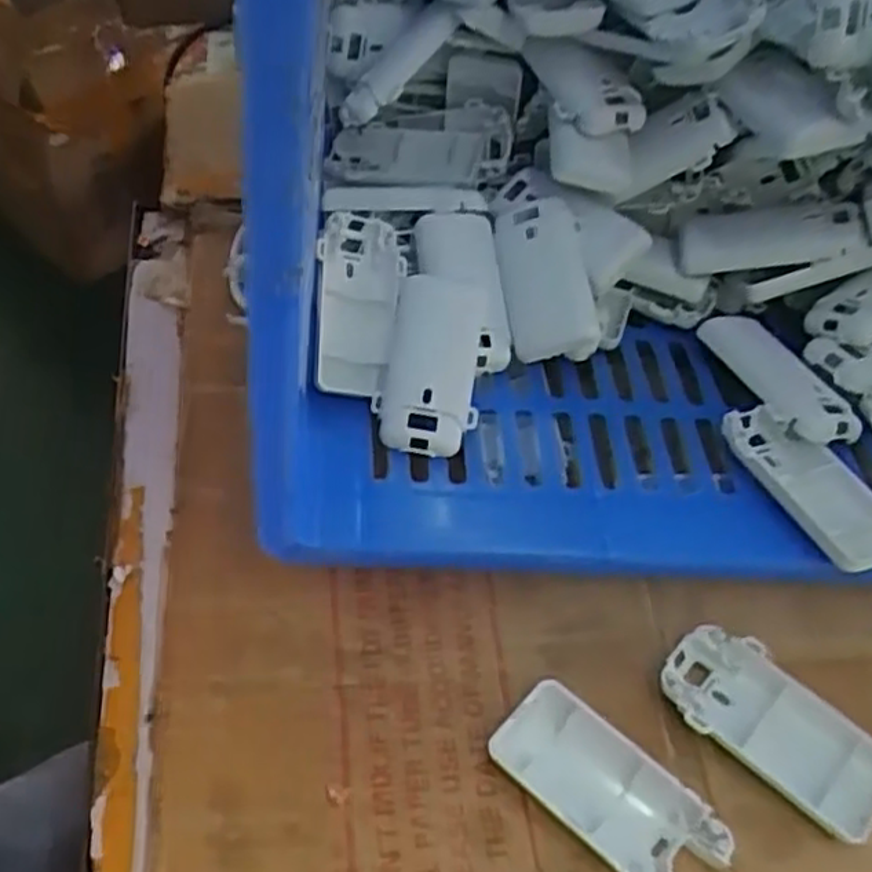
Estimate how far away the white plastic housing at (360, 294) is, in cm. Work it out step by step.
Opposite edges: (363, 215), (359, 398)
Actual span ≈ 9.7 cm
Span in the image = √((363 − 359)² + (398 − 215)²) = 183 px
Focal length ≈ 890 px
Depth = focal length × actual span / span in the image = 890 × 9.7 / 183 = 47.2 cm
